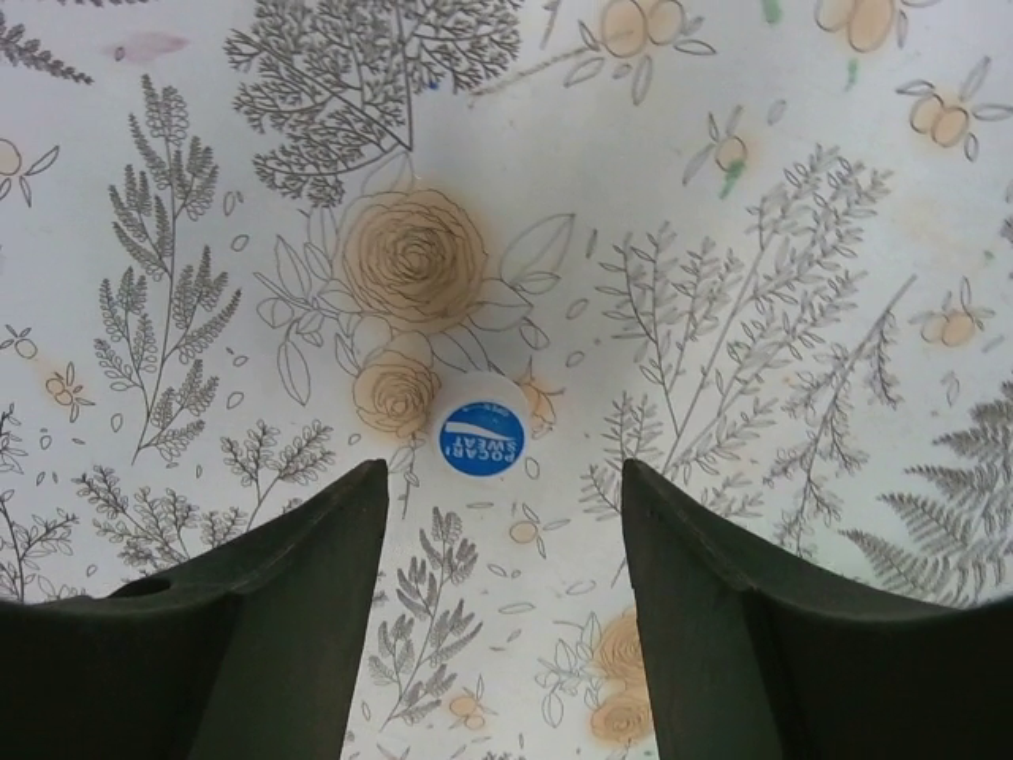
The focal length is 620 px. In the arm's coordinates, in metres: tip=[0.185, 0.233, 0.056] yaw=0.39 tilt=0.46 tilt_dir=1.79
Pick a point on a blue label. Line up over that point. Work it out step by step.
Blue label: pixel (483, 434)
Going straight down, the gripper lands at: (494, 413)
Offset right in the image: about -0.004 m
Offset up in the image: about -0.007 m
Image right, in the arm's axes = (cos(yaw), sin(yaw)) = (cos(0.39), sin(0.39)) = (0.925, 0.380)
Image up, in the arm's axes = (-sin(yaw), cos(yaw)) = (-0.380, 0.925)
Move = offset right * image right + offset up * image up = -0.004 * (0.925, 0.380) + (-0.007) * (-0.380, 0.925) = (-0.001, -0.008) m
New position = tip + move = (0.185, 0.233) + (-0.001, -0.008) = (0.184, 0.225) m
Length of the move = sqrt((-0.001)^2 + (-0.008)^2) = 0.008 m
Lined up already (within 0.02 m)? 0.008 < 0.02, so yes
